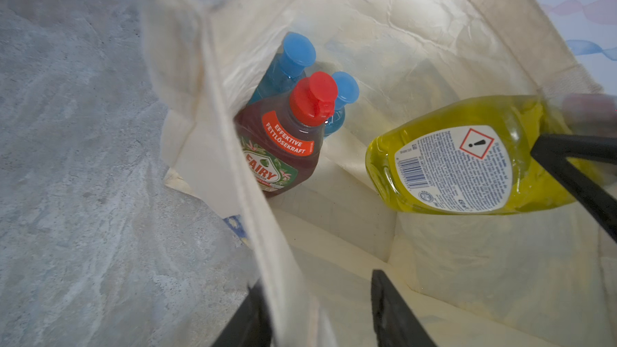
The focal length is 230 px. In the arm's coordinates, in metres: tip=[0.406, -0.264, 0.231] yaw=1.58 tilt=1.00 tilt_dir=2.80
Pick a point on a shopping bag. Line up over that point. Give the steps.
Shopping bag: at (419, 14)
Spot straight below the gripper: (235, 270)
Offset right in the picture ≈ 0.082 m
Offset up in the picture ≈ 0.184 m
Picture right, in the arm's axes = (cos(yaw), sin(yaw)) = (cos(1.58), sin(1.58)) = (-0.009, 1.000)
Picture up, in the arm's axes = (-sin(yaw), cos(yaw)) = (-1.000, -0.009)
Move = offset right × picture right + offset up × picture up = 0.082 × (-0.009, 1.000) + 0.184 × (-1.000, -0.009) = (-0.185, 0.080) m
Target = tip + move = (0.406, -0.264) + (-0.185, 0.080) = (0.221, -0.184) m
Length of the move = √((-0.185)² + 0.080²) = 0.202 m
Lined up before the move (within 0.02 m)? 0.202 ≥ 0.02, so no
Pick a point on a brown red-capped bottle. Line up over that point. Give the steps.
Brown red-capped bottle: at (280, 125)
Spot straight below the gripper: (235, 270)
Offset right in the picture ≈ -0.011 m, after correcting for the viewing angle (in raw pixels, the point is right of the landing spot)
Offset up in the picture ≈ 0.091 m
Picture right, in the arm's axes = (cos(yaw), sin(yaw)) = (cos(1.58), sin(1.58)) = (-0.009, 1.000)
Picture up, in the arm's axes = (-sin(yaw), cos(yaw)) = (-1.000, -0.009)
Move = offset right × picture right + offset up × picture up = -0.011 × (-0.009, 1.000) + 0.091 × (-1.000, -0.009) = (-0.091, -0.012) m
Target = tip + move = (0.406, -0.264) + (-0.091, -0.012) = (0.315, -0.276) m
Length of the move = √((-0.091)² + (-0.012)²) = 0.092 m
Lined up before the move (within 0.02 m)? 0.092 ≥ 0.02, so no
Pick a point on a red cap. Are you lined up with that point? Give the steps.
Red cap: at (314, 93)
Spot straight below the gripper: (235, 270)
Offset right in the picture ≈ -0.002 m
Offset up in the picture ≈ 0.094 m
Picture right, in the arm's axes = (cos(yaw), sin(yaw)) = (cos(1.58), sin(1.58)) = (-0.009, 1.000)
Picture up, in the arm's axes = (-sin(yaw), cos(yaw)) = (-1.000, -0.009)
Move = offset right × picture right + offset up × picture up = -0.002 × (-0.009, 1.000) + 0.094 × (-1.000, -0.009) = (-0.094, -0.003) m
Target = tip + move = (0.406, -0.264) + (-0.094, -0.003) = (0.312, -0.267) m
Length of the move = √((-0.094)² + (-0.003)²) = 0.094 m
Lined up (within 0.02 m)? 0.094 ≥ 0.02, so no
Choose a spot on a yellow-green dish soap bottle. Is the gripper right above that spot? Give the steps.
Yellow-green dish soap bottle: at (454, 163)
Spot straight below the gripper: (235, 270)
Offset right in the picture ≈ 0.115 m
Offset up in the picture ≈ 0.071 m
Picture right, in the arm's axes = (cos(yaw), sin(yaw)) = (cos(1.58), sin(1.58)) = (-0.009, 1.000)
Picture up, in the arm's axes = (-sin(yaw), cos(yaw)) = (-1.000, -0.009)
Move = offset right × picture right + offset up × picture up = 0.115 × (-0.009, 1.000) + 0.071 × (-1.000, -0.009) = (-0.072, 0.114) m
Target = tip + move = (0.406, -0.264) + (-0.072, 0.114) = (0.334, -0.150) m
Length of the move = √((-0.072)² + 0.114²) = 0.135 m
Lined up (within 0.02 m)? 0.135 ≥ 0.02, so no
